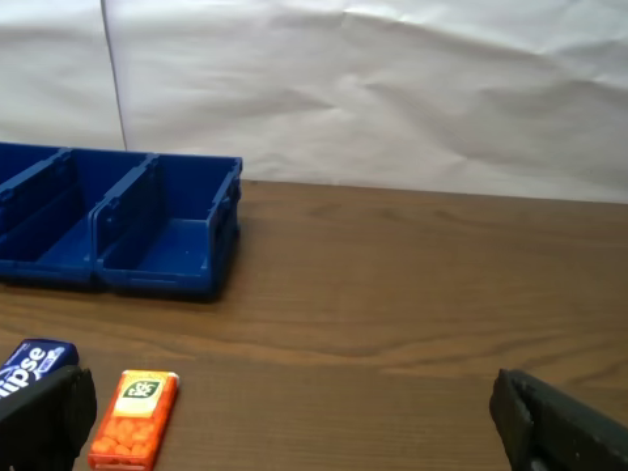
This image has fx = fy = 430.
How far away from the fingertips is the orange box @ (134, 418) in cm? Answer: Around 20.6 cm
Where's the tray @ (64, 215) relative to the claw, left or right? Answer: Left
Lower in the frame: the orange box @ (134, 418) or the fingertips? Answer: The orange box @ (134, 418)
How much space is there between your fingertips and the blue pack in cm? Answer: Around 25.6 cm
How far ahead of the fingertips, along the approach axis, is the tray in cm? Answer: Around 34.2 cm
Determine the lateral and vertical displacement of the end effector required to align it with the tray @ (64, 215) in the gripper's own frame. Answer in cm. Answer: Left: 25.9 cm and down: 12.2 cm
